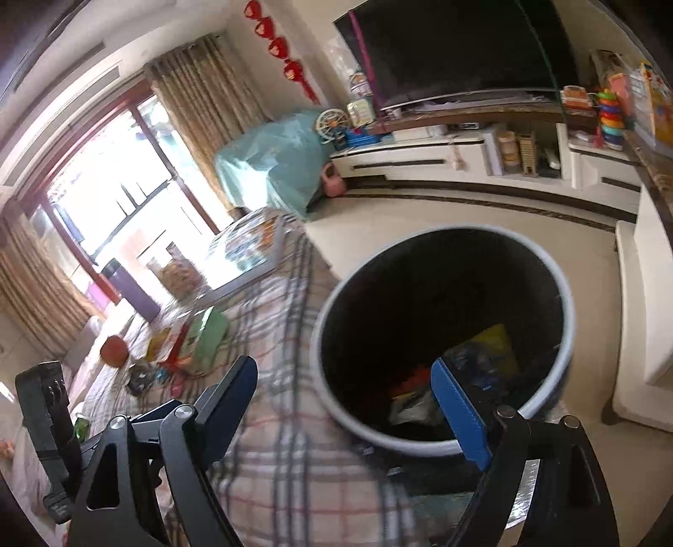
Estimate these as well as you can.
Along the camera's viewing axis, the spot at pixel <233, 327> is 32 cm out.
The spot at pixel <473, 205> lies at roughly 111 cm from the camera.
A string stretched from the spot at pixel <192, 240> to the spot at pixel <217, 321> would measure 396 cm.
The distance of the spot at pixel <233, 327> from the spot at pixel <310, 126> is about 186 cm.
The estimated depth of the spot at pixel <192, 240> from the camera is 352 cm.
